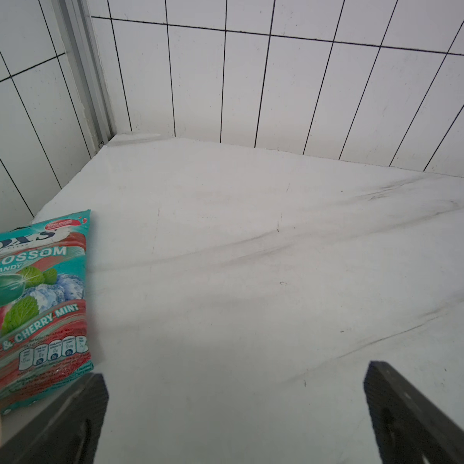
[request] gripper to the mint candy bag at (x=5, y=289): go left or go right? Answer in a sentence.
[reply] In the photo, the mint candy bag at (x=5, y=289) is found to the left of the gripper.
[request] Suppose you drive the end effector forward by 70 mm. Would you still come up short of the mint candy bag at (x=5, y=289)?
[reply] yes
